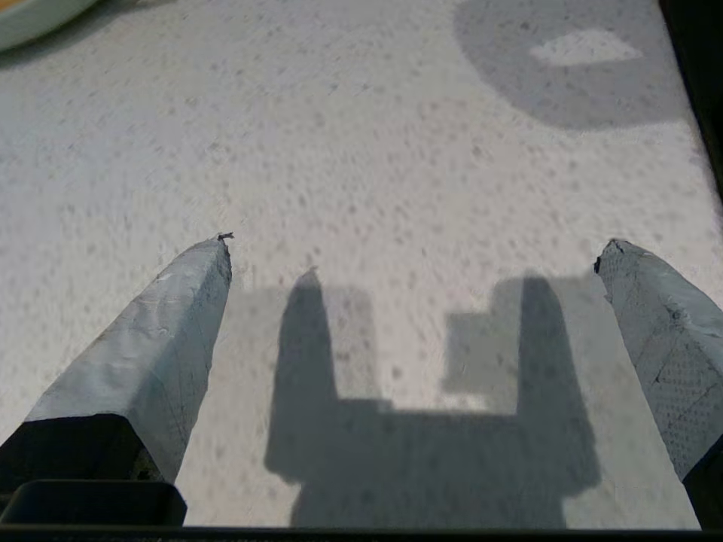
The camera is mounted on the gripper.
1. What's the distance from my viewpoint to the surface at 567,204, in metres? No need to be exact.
~0.18 metres
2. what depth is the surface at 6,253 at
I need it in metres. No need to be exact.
~0.20 metres
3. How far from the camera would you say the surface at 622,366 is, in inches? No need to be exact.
~6 inches
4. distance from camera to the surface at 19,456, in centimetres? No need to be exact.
~7 centimetres
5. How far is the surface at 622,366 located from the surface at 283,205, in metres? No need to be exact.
~0.13 metres
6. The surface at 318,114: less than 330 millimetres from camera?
Yes
